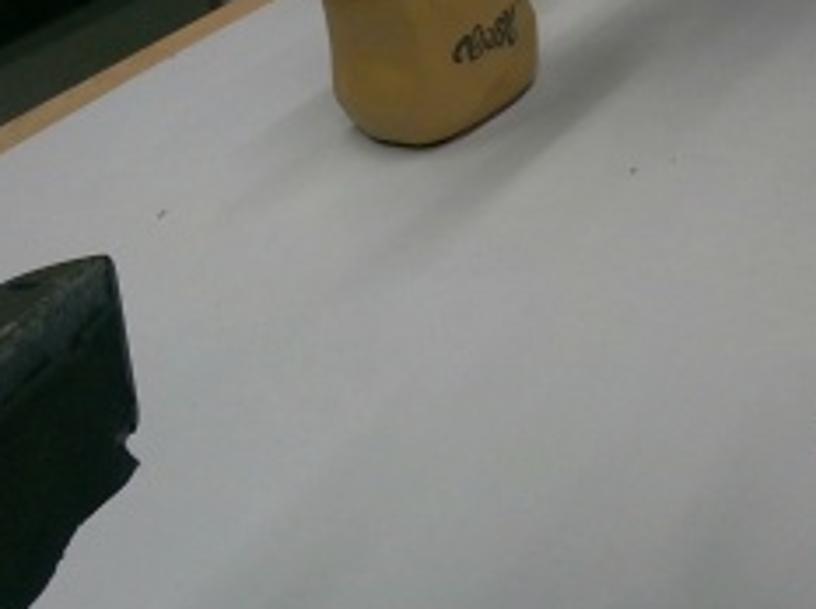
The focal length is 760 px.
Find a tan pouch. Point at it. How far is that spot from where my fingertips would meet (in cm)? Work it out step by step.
Where the fingertips would meet: at (499, 365), depth: about 11.2 cm
Tan pouch: at (432, 33), depth: about 26.3 cm
Ahead = object depth - fingertip depth = 26.3 - 11.2 = 15.1 cm
Right of the fingertips: about -0.9 cm
Down from the fingertips: about -10.6 cm
Total distance = sqrt(ahead^2 + right^2 + down^2) = sqrt(15.1^2 + (-0.9)^2 + (-10.6)^2) = 18.5 cm
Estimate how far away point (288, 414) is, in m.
0.201
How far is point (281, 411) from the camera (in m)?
0.202
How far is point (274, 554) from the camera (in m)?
0.170
